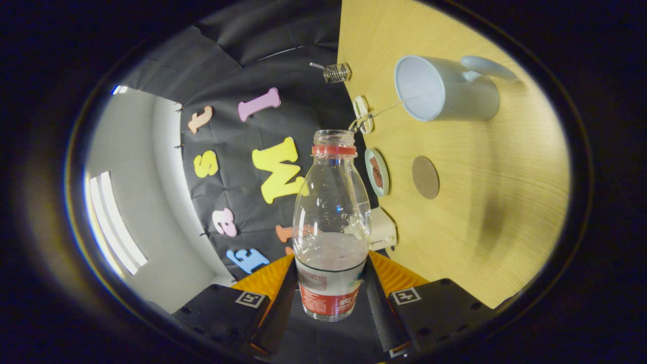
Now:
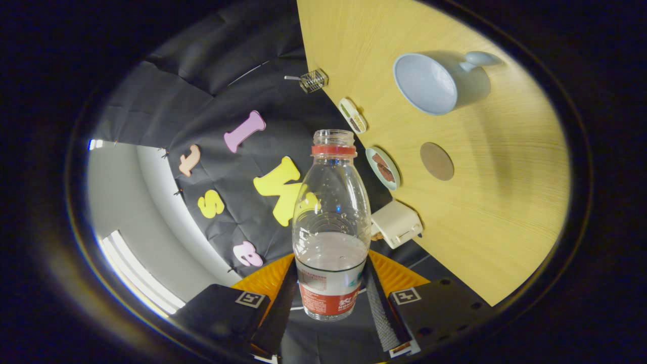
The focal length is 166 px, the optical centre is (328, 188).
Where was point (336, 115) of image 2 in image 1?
[348, 110]
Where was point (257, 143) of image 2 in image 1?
[267, 118]
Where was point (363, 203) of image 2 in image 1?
moved
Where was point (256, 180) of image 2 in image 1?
[255, 152]
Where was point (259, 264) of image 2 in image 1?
[232, 234]
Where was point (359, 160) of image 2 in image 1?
[358, 159]
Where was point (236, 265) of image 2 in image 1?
[210, 230]
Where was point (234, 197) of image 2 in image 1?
[230, 163]
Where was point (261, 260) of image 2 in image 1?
[235, 230]
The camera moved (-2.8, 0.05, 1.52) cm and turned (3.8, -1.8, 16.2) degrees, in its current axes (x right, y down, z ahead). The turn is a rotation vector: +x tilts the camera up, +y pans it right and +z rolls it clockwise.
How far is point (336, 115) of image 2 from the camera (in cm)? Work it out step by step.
Same point in image 1: (348, 110)
Lens distortion: too large to triangulate
Depth: about 77.7 cm
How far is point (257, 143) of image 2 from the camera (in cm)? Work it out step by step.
Same point in image 1: (267, 118)
Lens distortion: too large to triangulate
Depth: about 85.5 cm
